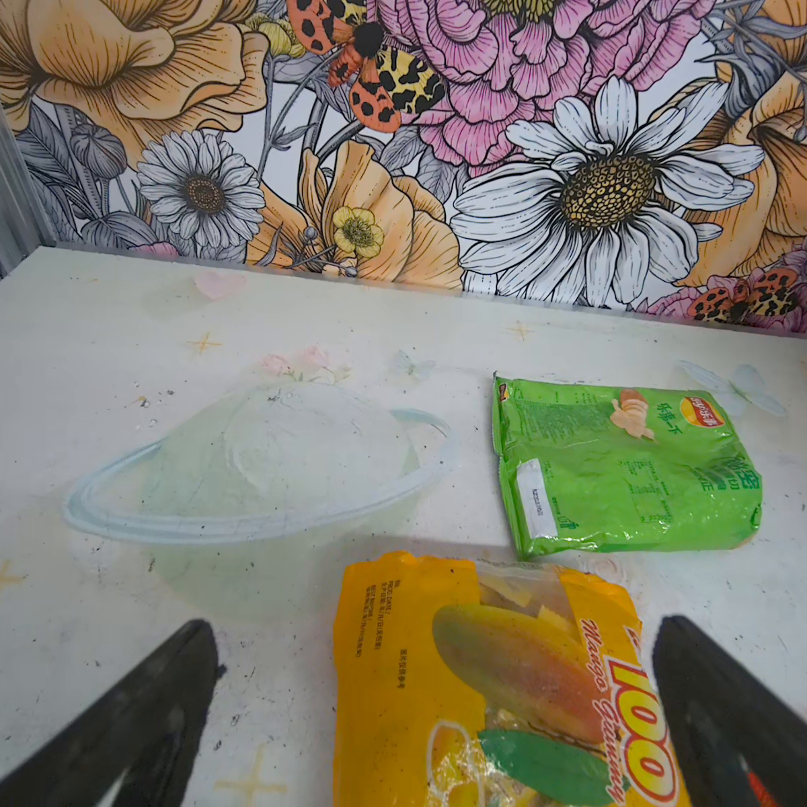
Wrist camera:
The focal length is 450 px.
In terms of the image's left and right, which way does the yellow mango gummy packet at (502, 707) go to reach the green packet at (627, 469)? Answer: right
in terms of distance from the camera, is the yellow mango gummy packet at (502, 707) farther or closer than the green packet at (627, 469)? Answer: closer
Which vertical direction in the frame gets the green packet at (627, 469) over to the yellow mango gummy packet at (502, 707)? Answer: down
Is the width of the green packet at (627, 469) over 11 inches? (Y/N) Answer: N.
